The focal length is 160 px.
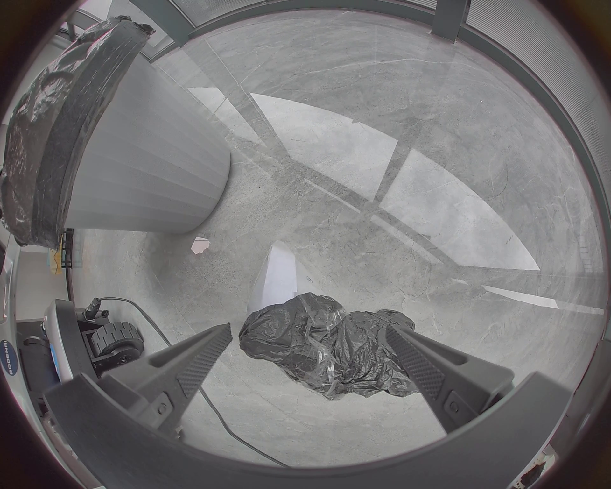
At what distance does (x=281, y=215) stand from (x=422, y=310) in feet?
0.682

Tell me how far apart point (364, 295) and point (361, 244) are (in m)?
0.058

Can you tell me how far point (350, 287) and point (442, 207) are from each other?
0.544 feet

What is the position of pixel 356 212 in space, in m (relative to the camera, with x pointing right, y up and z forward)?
(0.066, 0.041, 0.202)

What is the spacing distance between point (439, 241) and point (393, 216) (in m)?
0.065

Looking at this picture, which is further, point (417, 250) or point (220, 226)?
point (220, 226)

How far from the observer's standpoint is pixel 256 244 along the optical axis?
0.716ft

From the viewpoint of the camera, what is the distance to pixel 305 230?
0.209 meters

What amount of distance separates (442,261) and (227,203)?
31.4 centimetres

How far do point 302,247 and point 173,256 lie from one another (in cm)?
24.5

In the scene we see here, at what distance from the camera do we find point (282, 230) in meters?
0.216

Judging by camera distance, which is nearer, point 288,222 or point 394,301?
point 394,301

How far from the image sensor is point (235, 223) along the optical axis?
0.237m

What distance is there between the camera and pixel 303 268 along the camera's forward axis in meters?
0.189

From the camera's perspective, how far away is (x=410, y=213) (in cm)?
18.6

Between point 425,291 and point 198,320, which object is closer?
point 425,291

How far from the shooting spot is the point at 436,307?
0.141 m

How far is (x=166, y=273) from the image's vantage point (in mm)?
253

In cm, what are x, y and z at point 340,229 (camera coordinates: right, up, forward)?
(4.3, 1.9, 19.9)

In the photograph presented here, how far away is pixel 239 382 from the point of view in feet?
0.598

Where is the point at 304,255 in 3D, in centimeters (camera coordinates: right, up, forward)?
(0.0, -1.2, 19.8)
